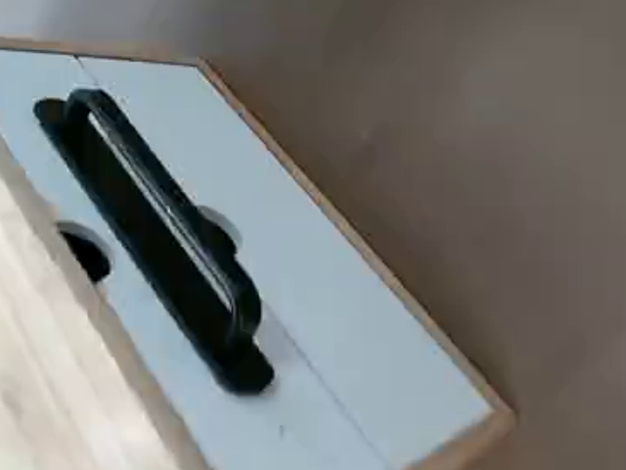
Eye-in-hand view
Operator: How wide does the black handle @ column 182, row 253 measure, in centimetres? Number only.
Robot: 4.0
Operator: What distance separates the black handle @ column 182, row 253 from the camera, in centimetres? Number only.
Robot: 30.4
